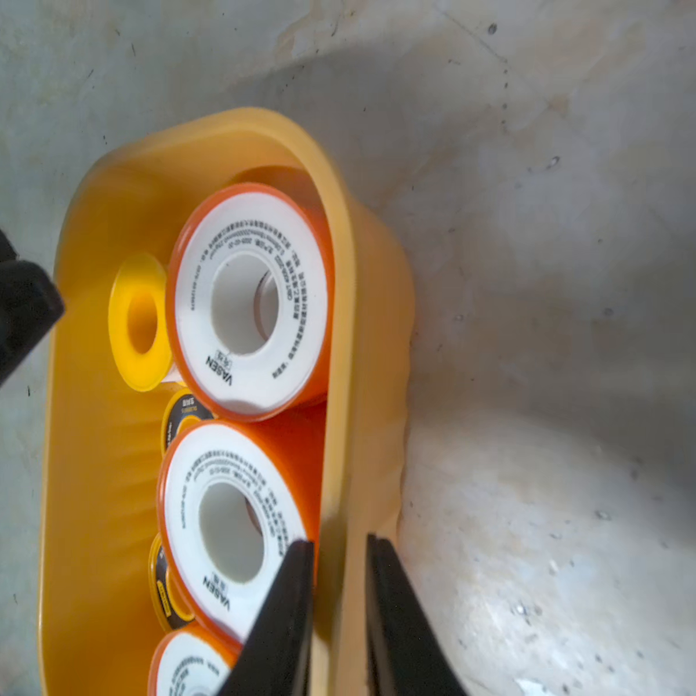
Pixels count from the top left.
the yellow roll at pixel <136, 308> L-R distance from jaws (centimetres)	left 8.4
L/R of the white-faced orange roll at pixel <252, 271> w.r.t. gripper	left
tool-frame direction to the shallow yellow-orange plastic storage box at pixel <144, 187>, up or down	up
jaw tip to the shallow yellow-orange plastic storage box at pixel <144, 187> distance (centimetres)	13.9
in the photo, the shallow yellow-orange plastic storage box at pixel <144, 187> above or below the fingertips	above
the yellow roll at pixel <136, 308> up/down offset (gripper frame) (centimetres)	up 2.4
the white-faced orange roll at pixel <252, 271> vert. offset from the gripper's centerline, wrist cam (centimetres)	up 4.7
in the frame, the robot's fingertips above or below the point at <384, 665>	above
